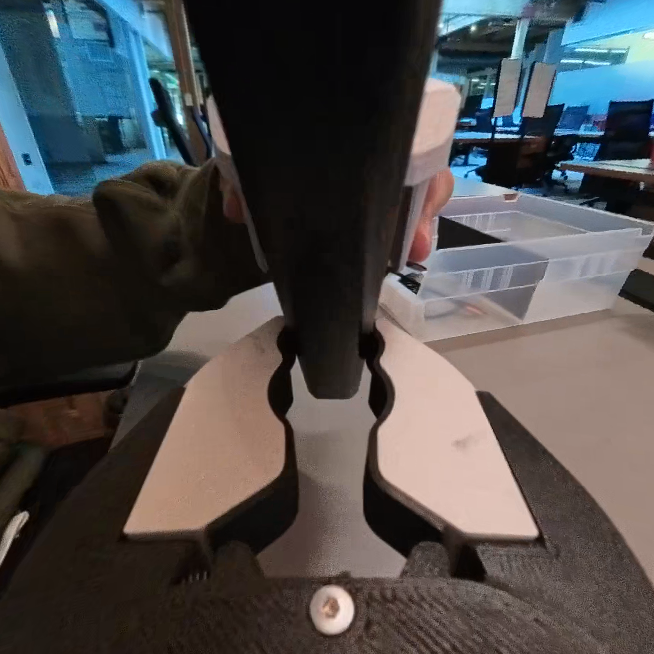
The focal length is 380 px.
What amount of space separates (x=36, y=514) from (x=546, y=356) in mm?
432

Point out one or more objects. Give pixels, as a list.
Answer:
- clear plastic bin [539,265]

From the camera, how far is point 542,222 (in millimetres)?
544

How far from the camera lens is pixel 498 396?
31.4 cm

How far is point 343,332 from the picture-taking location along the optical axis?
0.339 ft

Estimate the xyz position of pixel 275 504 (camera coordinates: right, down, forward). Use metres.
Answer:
(-0.010, 0.034, 0.069)

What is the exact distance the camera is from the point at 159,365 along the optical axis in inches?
14.05

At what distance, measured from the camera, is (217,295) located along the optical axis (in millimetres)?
277

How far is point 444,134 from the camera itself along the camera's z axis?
94 mm

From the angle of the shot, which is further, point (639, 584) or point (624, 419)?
point (624, 419)

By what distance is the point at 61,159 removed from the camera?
488.9cm

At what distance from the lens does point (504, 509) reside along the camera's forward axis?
65 mm

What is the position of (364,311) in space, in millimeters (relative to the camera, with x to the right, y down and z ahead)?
(10, -3, 96)

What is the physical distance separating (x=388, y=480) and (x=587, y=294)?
1.530 feet

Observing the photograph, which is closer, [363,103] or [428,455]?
[363,103]

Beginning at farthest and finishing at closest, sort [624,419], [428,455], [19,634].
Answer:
1. [624,419]
2. [428,455]
3. [19,634]

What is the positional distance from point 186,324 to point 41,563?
0.39 m

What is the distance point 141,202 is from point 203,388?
20.7 cm
